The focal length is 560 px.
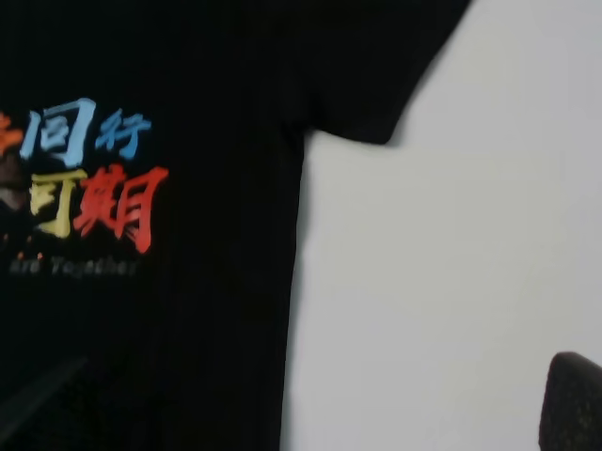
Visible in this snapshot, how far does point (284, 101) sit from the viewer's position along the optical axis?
0.443 metres

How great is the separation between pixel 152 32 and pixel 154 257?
0.684ft

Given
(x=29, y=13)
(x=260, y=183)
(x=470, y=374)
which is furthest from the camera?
(x=29, y=13)

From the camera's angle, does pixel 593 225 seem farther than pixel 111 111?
No

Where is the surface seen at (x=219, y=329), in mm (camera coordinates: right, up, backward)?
(-54, -67, -383)

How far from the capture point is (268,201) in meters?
0.414

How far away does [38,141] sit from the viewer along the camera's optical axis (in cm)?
46.5

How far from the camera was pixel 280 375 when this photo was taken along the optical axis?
366 mm

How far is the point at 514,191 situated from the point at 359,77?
14.6 centimetres

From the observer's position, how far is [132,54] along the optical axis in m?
0.486

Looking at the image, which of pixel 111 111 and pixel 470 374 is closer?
pixel 470 374

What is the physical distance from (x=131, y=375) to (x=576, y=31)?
0.408 metres

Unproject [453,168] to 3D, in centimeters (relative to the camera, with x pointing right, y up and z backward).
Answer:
(10.9, 4.3, -40.3)

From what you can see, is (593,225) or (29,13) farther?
(29,13)

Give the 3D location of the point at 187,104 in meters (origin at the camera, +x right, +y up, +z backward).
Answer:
(-0.090, 0.101, -0.457)

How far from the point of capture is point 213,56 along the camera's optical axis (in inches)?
18.59

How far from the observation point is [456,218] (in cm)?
38.8

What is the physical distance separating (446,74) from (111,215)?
0.274m

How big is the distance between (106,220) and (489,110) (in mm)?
294

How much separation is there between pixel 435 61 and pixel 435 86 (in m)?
0.024

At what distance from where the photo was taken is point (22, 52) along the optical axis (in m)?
0.507

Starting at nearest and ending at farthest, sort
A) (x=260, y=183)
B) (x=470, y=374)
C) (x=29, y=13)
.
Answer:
(x=470, y=374)
(x=260, y=183)
(x=29, y=13)

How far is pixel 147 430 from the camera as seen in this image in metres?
0.368
